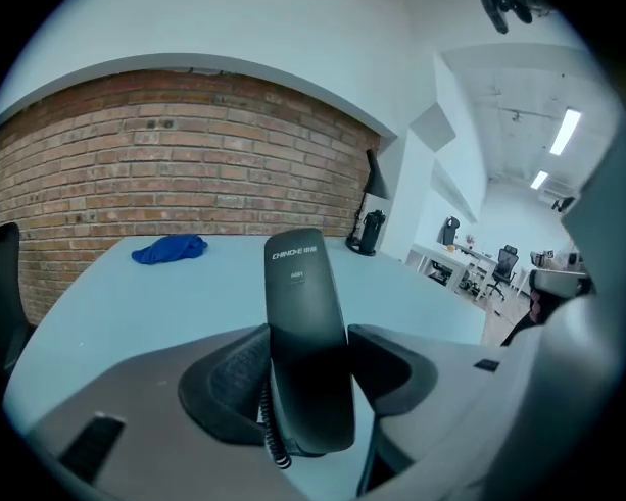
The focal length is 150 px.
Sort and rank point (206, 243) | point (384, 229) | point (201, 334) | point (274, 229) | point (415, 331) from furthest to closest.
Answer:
point (384, 229) → point (274, 229) → point (206, 243) → point (415, 331) → point (201, 334)

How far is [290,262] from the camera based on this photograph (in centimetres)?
10.0

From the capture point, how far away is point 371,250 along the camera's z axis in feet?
2.357

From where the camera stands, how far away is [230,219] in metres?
0.600

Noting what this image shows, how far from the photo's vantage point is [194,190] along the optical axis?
48.3cm

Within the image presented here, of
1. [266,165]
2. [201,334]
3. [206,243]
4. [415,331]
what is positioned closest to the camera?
[201,334]

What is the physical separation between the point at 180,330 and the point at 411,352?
0.317 meters

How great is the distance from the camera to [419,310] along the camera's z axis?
37.5cm

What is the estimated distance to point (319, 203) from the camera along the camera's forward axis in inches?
30.84

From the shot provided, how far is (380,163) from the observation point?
32.98 inches

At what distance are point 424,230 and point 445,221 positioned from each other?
84.0 centimetres

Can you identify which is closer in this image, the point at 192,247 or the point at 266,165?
the point at 192,247

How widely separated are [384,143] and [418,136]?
0.218 metres

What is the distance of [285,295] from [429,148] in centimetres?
128.5

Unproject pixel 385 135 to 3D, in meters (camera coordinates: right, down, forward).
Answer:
(0.428, -0.673, 0.729)

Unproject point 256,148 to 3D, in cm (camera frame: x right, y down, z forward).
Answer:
(-22.6, -41.8, 53.6)

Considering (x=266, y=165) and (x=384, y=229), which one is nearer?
(x=266, y=165)

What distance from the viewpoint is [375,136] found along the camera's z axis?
0.778 meters

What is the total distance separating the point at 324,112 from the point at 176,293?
0.901 metres

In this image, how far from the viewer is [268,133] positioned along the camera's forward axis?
529 mm

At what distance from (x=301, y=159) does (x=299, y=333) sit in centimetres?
73.3

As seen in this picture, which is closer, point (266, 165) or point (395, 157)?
point (266, 165)

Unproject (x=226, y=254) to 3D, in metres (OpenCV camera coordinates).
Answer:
(-0.283, 0.014, 0.461)
